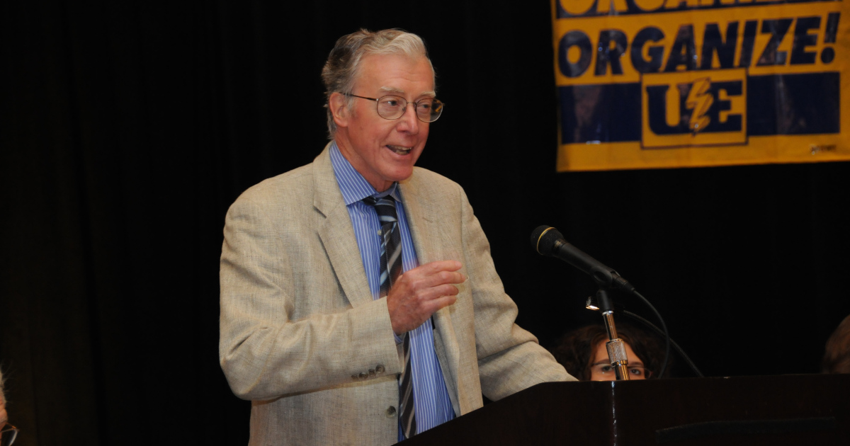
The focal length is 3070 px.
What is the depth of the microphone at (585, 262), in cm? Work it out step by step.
Edge pixels: (537, 227), (629, 292)
Actual size across the line of sight ≈ 16.9 cm
Size in pixels = √((629 - 537)² + (292 - 227)²) = 113 px
Depth = focal length · actual size / size in pixels = 3070 · 16.9 / 113 = 459.1 cm
